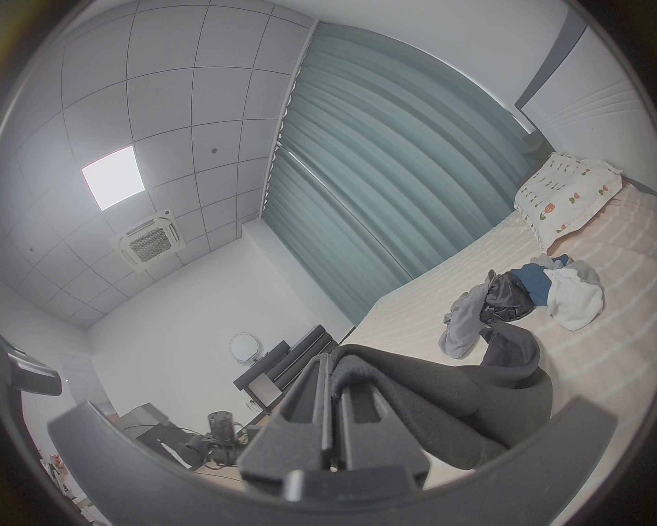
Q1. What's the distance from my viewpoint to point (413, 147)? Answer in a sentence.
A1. The camera is separated from point (413, 147) by 1.252 meters.

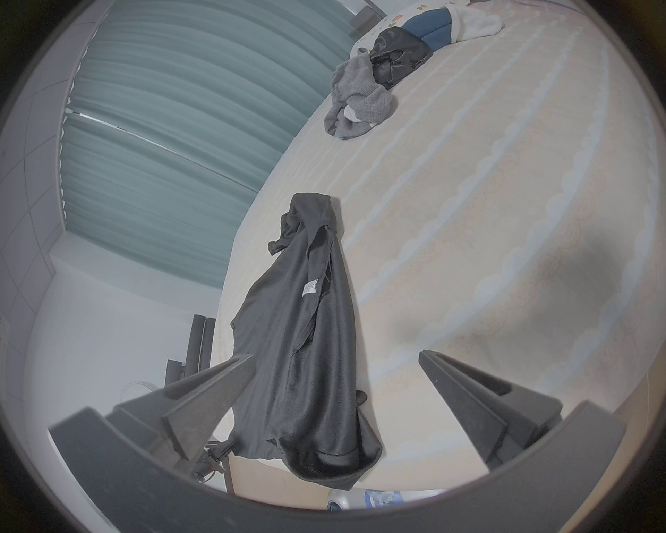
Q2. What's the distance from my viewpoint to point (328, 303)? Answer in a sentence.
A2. The camera is separated from point (328, 303) by 0.223 meters.

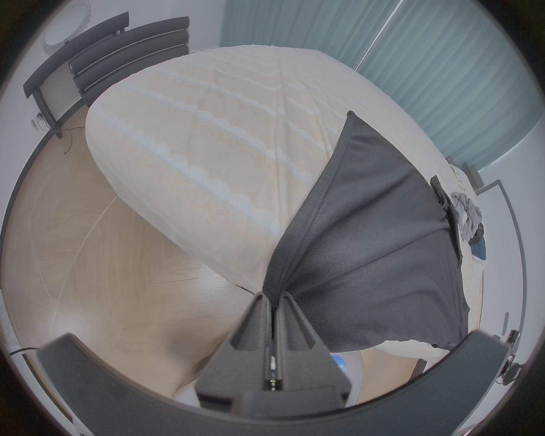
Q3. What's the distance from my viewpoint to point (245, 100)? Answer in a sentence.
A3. The camera is separated from point (245, 100) by 0.192 meters.

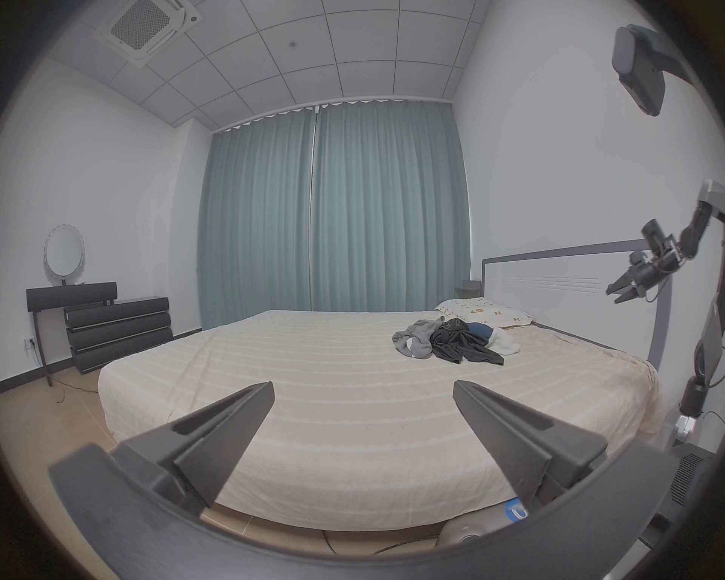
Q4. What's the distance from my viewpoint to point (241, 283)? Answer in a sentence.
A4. The camera is separated from point (241, 283) by 2.097 meters.

